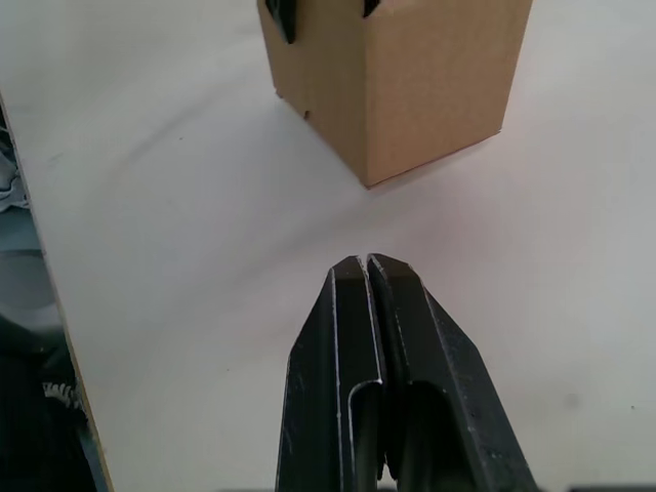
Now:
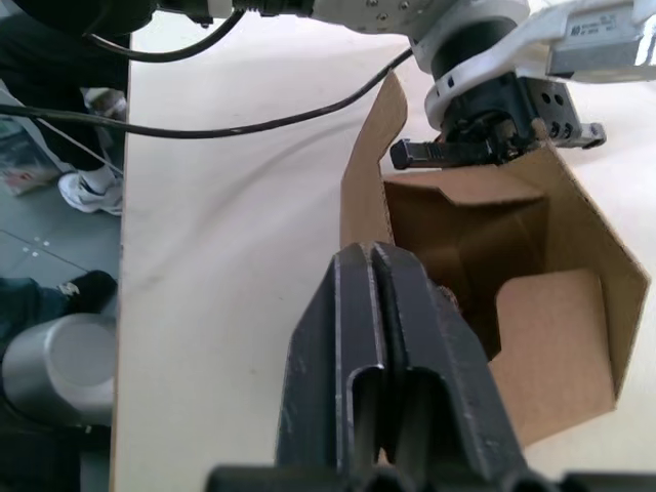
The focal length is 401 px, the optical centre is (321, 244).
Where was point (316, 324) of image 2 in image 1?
on the gripper
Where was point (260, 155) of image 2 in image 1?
[136, 25]
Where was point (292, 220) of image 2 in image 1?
[182, 75]
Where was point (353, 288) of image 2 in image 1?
on the gripper
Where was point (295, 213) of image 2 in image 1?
[184, 69]
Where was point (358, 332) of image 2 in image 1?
on the gripper
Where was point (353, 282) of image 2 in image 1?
on the gripper
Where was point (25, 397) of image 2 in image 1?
out of view
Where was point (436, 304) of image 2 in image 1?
on the gripper
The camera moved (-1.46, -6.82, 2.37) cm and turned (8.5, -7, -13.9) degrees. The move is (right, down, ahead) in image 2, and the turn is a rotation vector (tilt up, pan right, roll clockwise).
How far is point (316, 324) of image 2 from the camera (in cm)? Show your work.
Match in image 1: it moves with the camera, so can't triangulate
Depth ≈ 6.6 cm
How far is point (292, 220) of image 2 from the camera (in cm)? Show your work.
Match in image 1: (182, 75)
Lens distortion: small
With the camera's turn undone = (182, 75) rotated by (-8.5, 7, 13.9) degrees = (274, 124)
Parallax in y = 124 - 220 = -96 px
Pixels from centre = 124 - 244 = -120 px
Depth = (focal length × move down - pixels from centre × move ahead) / parallax = (401 × (-6.82) - (-120) × 2.37) / (-96) = (-2734.82 - (-284.4)) / (-96) = -2450.42 / (-96) = 25.5 cm
